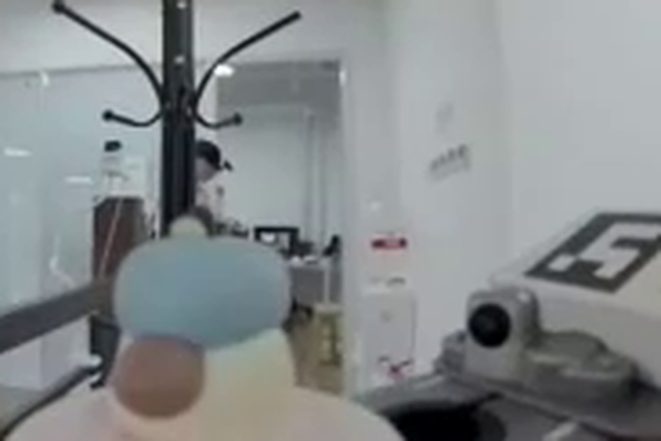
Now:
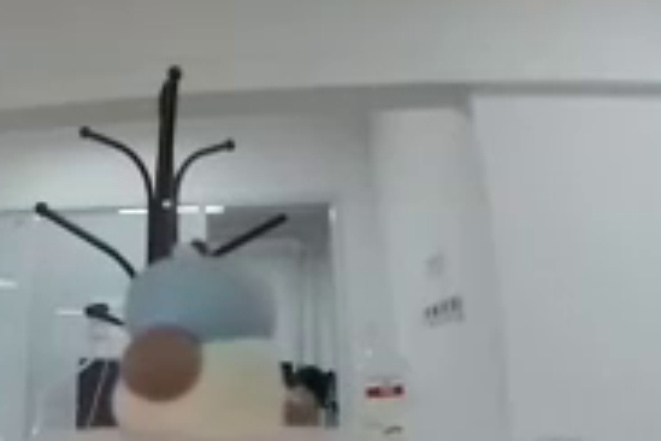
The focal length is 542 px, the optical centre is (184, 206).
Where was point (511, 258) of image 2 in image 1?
[521, 104]
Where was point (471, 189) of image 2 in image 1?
[484, 36]
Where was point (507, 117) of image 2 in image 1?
out of view
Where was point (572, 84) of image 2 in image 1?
out of view
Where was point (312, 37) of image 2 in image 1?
out of view
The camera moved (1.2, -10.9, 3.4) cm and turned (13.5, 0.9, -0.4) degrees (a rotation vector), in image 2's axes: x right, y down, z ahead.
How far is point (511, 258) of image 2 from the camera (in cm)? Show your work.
In image 1: (521, 104)
Lens distortion: too large to triangulate
Depth by eye ~ 156.5 cm
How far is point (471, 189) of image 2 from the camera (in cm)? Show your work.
In image 1: (484, 36)
Lens distortion: too large to triangulate
Depth by eye ~ 178.6 cm
